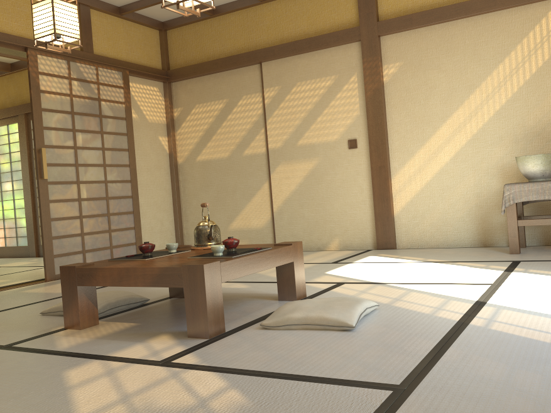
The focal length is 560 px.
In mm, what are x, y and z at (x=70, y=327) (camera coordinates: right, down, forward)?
(-1129, 665, 3093)

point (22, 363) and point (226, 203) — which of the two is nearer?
point (22, 363)

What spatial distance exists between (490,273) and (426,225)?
188 centimetres

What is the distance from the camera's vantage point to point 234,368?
213 cm

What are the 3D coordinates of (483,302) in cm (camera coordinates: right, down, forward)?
(109, 50, 291)

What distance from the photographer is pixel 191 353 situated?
2.40 m

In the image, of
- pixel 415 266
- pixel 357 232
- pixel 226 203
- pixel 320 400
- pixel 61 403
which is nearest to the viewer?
pixel 320 400

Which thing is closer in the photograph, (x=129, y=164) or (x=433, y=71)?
(x=433, y=71)

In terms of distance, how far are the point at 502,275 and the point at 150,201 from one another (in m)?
4.44

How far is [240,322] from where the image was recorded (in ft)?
9.52

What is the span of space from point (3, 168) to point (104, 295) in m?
6.40

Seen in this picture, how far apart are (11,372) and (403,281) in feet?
7.94

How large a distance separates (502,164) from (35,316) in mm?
4190

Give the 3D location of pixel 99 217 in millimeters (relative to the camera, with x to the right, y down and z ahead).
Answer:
(-1891, 118, 6029)

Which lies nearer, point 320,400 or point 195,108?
point 320,400

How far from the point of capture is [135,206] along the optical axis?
6484 millimetres

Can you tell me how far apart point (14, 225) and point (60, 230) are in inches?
157

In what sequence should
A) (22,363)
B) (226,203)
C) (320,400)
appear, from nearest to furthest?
(320,400)
(22,363)
(226,203)

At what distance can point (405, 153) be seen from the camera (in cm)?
571

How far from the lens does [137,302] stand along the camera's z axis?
12.0 ft

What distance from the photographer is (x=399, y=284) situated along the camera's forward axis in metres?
3.64

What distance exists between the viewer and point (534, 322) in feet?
7.93

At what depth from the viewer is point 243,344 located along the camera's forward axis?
8.07 feet
